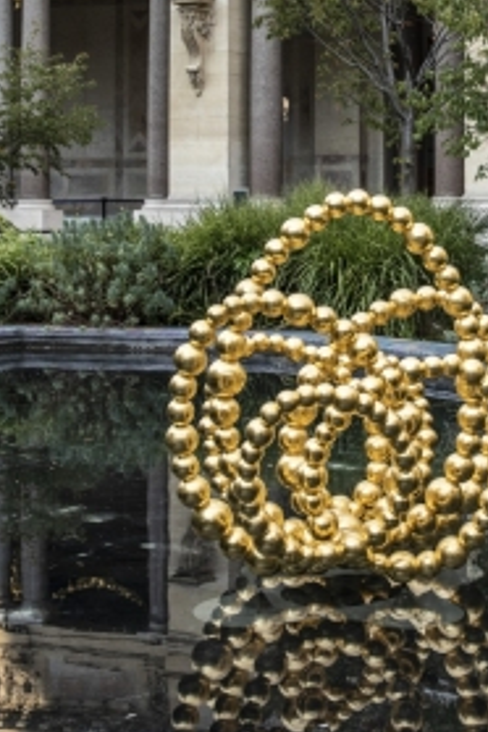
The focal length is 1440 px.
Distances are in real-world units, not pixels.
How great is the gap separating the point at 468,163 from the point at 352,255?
9.58m

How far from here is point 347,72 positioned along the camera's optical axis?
23.8 metres

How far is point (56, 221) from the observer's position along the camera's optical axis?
2792 cm

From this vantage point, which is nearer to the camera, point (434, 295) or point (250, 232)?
point (434, 295)

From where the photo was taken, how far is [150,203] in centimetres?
2659

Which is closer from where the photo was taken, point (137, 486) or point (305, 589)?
point (305, 589)

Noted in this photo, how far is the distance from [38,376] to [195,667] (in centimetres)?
795

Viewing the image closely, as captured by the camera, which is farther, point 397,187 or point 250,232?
point 397,187

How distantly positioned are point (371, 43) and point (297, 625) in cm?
1700

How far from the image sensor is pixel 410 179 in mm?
20825

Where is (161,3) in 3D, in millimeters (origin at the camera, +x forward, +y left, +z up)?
(26756, 1575, 6813)

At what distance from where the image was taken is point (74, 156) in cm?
3314

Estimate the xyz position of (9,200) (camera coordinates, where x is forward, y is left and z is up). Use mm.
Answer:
(24996, 4050, 2862)

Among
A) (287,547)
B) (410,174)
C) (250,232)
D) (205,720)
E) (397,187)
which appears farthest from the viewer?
(397,187)

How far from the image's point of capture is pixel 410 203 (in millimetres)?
16444

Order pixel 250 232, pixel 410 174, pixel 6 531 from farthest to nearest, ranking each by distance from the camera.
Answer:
pixel 410 174, pixel 250 232, pixel 6 531

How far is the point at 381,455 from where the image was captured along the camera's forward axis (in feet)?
17.3

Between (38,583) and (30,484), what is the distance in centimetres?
195

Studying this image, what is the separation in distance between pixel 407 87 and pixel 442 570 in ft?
39.3

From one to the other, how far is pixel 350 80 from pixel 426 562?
17640mm

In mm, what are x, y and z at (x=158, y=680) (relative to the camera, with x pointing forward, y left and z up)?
(4517, 255, -950)

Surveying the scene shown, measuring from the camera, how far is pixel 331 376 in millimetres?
5251

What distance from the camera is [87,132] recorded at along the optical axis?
2215cm
